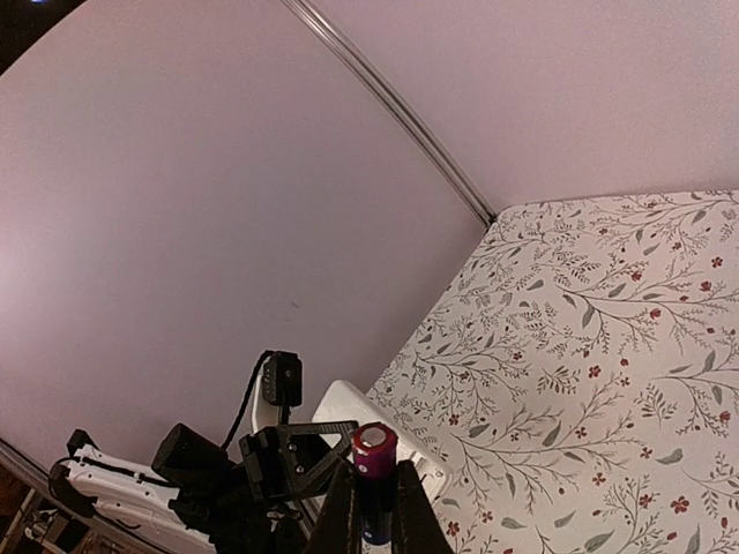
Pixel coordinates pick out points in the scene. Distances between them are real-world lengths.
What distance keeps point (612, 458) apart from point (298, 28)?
877 mm

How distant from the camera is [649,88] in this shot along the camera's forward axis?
0.398m

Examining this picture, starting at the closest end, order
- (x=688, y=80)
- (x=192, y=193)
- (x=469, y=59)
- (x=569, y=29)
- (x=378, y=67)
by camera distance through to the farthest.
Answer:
(x=688, y=80)
(x=569, y=29)
(x=469, y=59)
(x=192, y=193)
(x=378, y=67)

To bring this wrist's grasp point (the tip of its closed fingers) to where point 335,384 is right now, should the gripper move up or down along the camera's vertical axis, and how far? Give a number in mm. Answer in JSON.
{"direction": "down", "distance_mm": 42}

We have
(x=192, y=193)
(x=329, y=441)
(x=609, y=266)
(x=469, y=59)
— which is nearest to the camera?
(x=329, y=441)

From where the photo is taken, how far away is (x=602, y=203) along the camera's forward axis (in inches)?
23.55

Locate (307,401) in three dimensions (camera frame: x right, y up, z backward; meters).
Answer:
(-0.122, -0.244, -0.728)

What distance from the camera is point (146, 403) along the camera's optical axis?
591 millimetres

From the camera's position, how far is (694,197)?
0.438 meters

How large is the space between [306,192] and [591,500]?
652 mm

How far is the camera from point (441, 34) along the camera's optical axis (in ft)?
1.868

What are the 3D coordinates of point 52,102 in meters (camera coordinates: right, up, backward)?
(-0.560, 0.303, -0.489)

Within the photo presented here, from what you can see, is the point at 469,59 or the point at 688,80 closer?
the point at 688,80

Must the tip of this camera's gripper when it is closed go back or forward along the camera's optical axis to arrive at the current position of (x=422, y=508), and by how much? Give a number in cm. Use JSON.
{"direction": "back", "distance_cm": 2.4}

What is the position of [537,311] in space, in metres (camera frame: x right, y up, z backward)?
(0.249, -0.055, -0.553)

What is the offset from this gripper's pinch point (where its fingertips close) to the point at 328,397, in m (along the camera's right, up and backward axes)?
(-0.038, -0.053, -0.234)

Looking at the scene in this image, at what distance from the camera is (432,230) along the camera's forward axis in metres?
0.843

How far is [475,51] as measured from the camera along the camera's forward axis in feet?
1.830

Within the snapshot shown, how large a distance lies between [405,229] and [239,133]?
0.383m

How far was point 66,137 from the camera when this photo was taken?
1.673 ft

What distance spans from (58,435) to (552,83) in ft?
3.346

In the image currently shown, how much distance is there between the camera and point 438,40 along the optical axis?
588 mm

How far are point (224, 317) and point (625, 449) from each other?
0.625 m

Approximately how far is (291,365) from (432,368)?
1.069 feet

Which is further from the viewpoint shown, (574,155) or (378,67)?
(378,67)

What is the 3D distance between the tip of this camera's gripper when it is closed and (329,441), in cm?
24.5

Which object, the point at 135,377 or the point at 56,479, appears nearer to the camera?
the point at 56,479
